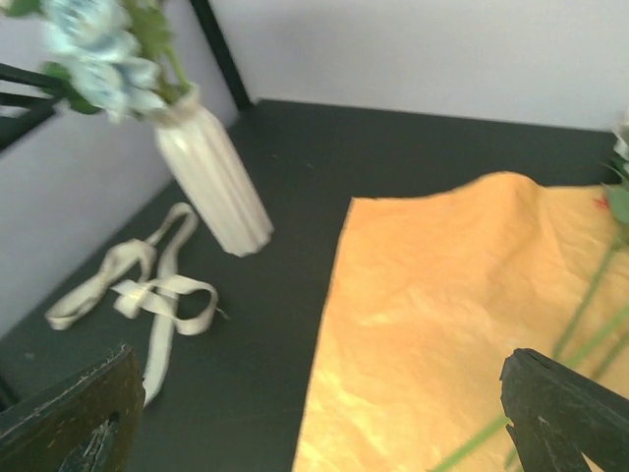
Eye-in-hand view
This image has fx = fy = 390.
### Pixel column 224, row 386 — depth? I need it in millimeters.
439 mm

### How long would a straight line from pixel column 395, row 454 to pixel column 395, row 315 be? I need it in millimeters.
143 mm

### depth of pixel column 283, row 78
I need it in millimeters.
821 mm

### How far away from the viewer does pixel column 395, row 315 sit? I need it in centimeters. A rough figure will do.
44 cm

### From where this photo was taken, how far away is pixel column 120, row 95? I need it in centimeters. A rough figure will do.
33 cm

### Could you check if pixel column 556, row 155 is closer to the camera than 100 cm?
yep

